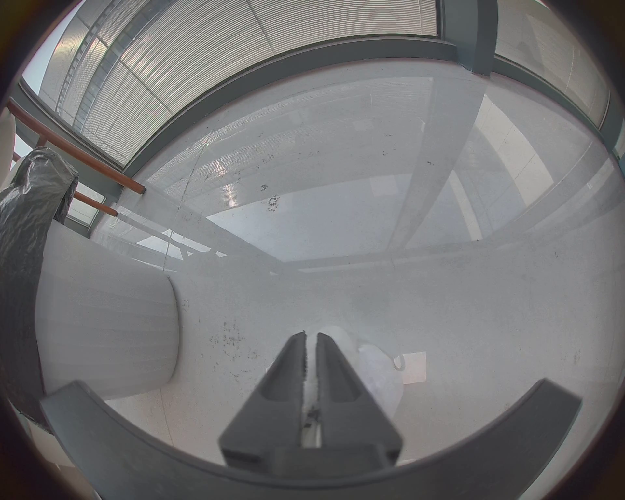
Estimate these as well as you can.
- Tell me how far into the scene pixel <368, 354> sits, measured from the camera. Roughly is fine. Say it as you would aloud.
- ten centimetres
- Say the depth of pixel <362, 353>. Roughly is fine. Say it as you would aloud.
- ten centimetres
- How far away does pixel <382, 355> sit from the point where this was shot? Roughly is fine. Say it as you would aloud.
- ten centimetres
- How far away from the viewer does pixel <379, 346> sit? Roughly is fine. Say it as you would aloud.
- eleven centimetres
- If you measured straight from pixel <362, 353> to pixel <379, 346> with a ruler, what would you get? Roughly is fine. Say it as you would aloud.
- two centimetres
